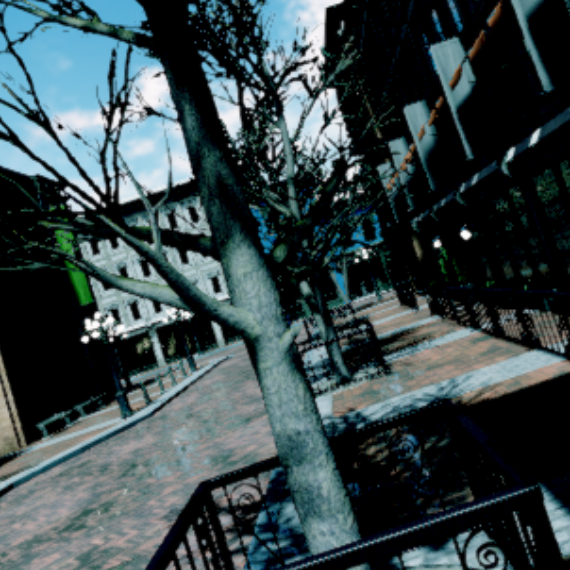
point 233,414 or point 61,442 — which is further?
point 61,442

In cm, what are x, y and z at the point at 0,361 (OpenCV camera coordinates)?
(-1048, 275, 2345)

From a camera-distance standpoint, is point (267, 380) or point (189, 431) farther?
point (189, 431)

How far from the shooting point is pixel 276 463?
4.77 metres

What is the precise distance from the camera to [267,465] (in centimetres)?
478

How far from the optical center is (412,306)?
24.7 metres

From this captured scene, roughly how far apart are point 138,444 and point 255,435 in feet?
16.3

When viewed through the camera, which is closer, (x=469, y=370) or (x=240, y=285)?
(x=240, y=285)

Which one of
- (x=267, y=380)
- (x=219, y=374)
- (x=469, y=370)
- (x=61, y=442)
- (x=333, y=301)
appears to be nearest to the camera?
(x=267, y=380)

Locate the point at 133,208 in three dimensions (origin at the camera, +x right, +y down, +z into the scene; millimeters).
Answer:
(-12204, -6307, 49402)

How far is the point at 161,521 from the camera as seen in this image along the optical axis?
851 centimetres

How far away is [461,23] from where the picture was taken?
13896mm

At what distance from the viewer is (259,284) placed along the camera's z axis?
12.2 feet

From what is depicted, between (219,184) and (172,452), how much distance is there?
10348 millimetres

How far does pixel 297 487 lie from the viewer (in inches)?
144

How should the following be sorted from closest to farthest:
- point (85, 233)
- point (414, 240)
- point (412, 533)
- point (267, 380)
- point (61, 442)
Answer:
point (412, 533) < point (267, 380) < point (85, 233) < point (61, 442) < point (414, 240)

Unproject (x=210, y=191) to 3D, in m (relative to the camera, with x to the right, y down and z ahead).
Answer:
(-0.47, -0.60, 3.84)

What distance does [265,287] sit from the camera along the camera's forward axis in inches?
147

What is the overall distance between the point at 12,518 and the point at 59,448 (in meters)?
7.44

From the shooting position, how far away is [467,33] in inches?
540

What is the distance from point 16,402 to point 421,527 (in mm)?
23542

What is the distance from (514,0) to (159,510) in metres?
9.26

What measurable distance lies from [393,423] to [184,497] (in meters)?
5.55
